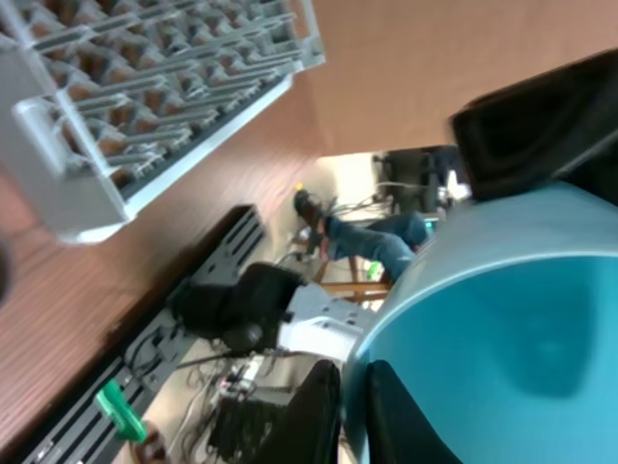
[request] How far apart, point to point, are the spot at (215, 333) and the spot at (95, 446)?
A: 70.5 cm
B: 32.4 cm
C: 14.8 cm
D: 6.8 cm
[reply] C
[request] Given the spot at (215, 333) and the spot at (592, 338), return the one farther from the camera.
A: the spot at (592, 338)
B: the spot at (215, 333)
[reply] B
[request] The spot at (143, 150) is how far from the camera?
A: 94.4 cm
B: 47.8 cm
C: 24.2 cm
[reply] B
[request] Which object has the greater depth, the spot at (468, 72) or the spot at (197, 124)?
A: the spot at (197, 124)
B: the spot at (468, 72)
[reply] B
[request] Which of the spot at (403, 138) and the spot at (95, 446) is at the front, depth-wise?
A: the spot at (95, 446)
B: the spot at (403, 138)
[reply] A
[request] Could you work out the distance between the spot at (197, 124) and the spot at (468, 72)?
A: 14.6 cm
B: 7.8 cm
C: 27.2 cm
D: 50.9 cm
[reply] D
